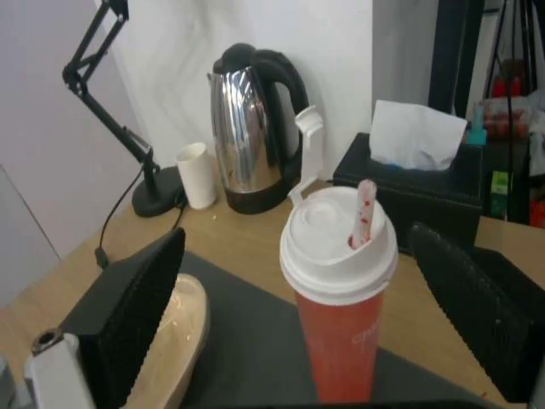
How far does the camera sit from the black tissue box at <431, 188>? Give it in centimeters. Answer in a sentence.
The distance between the lens and the black tissue box at <431, 188> is 38.0 cm.
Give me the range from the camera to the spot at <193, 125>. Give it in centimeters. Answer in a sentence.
Seen from the camera, the spot at <193, 125> lies at a depth of 83.5 cm.
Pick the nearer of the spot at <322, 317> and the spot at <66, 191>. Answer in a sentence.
Of the spot at <66, 191> and the spot at <322, 317>, the one nearer the lens is the spot at <322, 317>.
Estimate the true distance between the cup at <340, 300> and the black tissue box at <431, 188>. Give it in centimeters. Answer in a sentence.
The segment joining the cup at <340, 300> and the black tissue box at <431, 188> has a length of 27.0 cm.
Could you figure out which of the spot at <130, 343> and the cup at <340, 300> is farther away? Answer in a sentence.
Of the two, the spot at <130, 343> and the cup at <340, 300>, the farther is the cup at <340, 300>.
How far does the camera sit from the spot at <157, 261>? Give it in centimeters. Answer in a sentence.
The spot at <157, 261> has a depth from the camera of 9.8 cm.
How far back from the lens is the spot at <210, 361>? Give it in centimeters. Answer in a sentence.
From where the picture was taken, the spot at <210, 361> is about 37.7 cm away.
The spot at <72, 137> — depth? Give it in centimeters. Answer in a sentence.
The spot at <72, 137> lies at roughly 90.6 cm from the camera.
